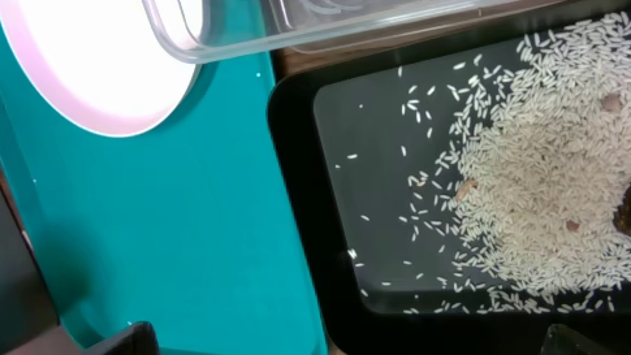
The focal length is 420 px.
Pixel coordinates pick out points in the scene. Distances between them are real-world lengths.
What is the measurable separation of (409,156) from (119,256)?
11.52 inches

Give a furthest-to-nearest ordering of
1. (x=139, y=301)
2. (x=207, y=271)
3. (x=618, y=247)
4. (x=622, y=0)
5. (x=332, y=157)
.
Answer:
1. (x=139, y=301)
2. (x=207, y=271)
3. (x=332, y=157)
4. (x=618, y=247)
5. (x=622, y=0)

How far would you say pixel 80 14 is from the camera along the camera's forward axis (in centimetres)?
33.3

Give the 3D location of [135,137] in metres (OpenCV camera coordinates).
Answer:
(-0.142, -0.032, 0.348)

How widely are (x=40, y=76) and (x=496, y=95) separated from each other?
0.35 metres

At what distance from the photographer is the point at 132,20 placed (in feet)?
1.03

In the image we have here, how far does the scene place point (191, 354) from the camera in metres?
0.40

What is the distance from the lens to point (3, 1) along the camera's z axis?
350 mm

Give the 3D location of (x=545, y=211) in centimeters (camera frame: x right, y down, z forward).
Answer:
(13.1, 1.9, 23.0)

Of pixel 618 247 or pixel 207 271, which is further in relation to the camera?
pixel 207 271

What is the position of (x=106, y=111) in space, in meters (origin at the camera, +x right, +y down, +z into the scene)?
(-0.164, -0.052, 0.346)

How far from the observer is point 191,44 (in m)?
0.18

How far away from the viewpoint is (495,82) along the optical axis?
225 millimetres

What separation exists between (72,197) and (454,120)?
349 millimetres

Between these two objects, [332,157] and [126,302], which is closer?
[332,157]

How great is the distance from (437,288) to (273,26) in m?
0.20

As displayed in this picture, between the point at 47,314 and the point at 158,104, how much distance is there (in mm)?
295

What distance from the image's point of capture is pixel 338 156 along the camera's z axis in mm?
278

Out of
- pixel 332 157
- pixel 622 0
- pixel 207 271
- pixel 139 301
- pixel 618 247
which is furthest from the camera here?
pixel 139 301

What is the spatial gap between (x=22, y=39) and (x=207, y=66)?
17.0 cm

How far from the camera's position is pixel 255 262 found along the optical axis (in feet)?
1.10

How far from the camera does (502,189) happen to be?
23.8cm

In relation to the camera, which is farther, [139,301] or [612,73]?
[139,301]
